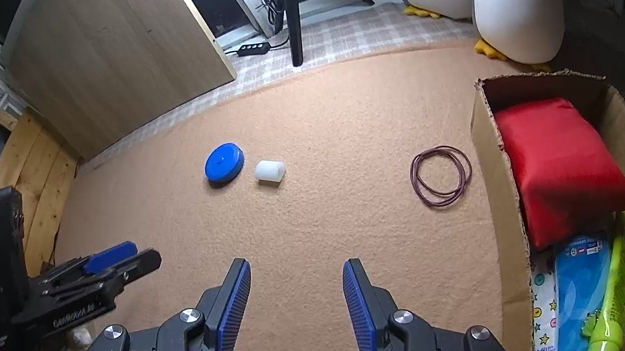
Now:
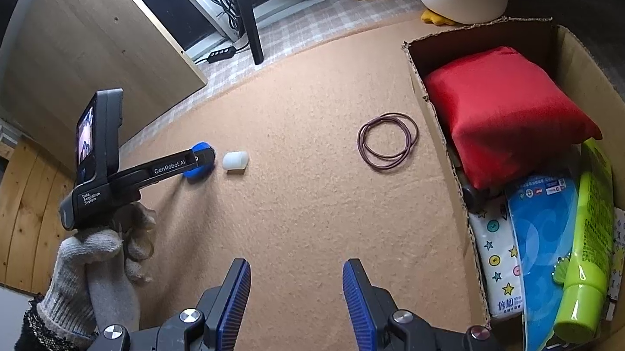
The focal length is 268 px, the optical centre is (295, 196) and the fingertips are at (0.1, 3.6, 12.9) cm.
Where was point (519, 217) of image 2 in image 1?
[563, 274]
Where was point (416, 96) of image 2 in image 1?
[472, 133]
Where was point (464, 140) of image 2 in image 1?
[531, 195]
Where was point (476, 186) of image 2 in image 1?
[537, 243]
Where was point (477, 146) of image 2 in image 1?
[541, 202]
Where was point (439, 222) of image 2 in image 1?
[484, 267]
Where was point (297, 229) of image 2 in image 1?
[339, 258]
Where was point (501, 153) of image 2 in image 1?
[559, 212]
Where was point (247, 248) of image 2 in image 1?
[279, 270]
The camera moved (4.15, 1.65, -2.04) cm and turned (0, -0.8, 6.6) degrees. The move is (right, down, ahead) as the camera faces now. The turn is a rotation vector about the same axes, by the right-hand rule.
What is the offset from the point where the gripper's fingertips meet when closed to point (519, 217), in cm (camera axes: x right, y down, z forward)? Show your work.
Match in image 1: (563, 274)
Lens distortion: too large to triangulate
Depth ≈ 11.3 cm
Right of the camera ≈ 12.9 cm
Down from the camera ≈ 1.2 cm
Offset = (right, down, depth) - fingertips = (12.9, 1.2, 11.3) - (0.1, 3.6, 12.9) = (12.8, -2.4, -1.6) cm
Would the fingertips close on that exact spot? no
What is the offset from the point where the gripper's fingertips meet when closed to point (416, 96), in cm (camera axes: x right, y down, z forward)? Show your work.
Match in image 1: (472, 133)
Lens distortion: too large to triangulate
Depth ≈ 20.3 cm
Right of the camera ≈ 10.5 cm
Down from the camera ≈ -8.7 cm
Offset = (right, down, depth) - fingertips = (10.5, -8.7, 20.3) - (0.1, 3.6, 12.9) = (10.4, -12.3, 7.4) cm
Would the fingertips close on that exact spot? no
